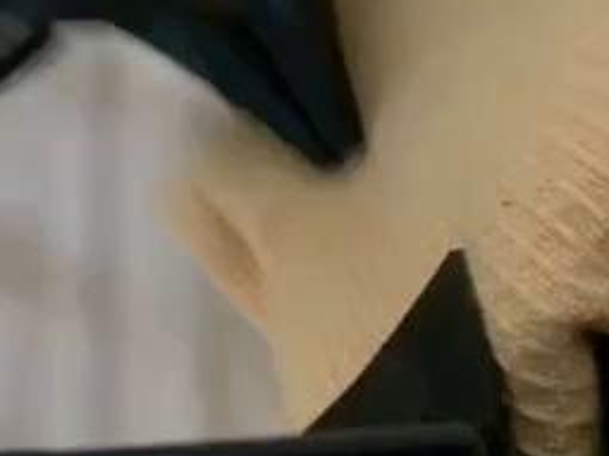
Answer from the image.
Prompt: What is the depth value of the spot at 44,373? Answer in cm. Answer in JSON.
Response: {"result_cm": 30.1}

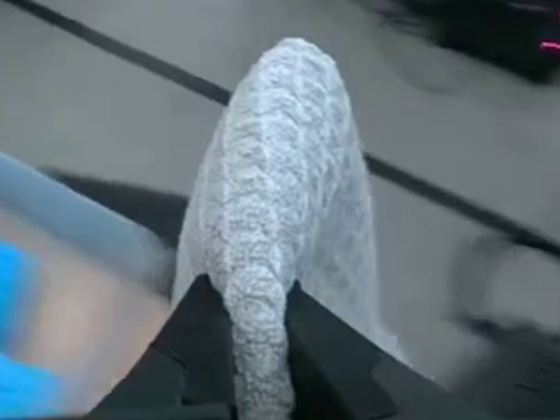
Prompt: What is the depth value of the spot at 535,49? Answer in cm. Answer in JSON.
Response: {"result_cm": 217.1}

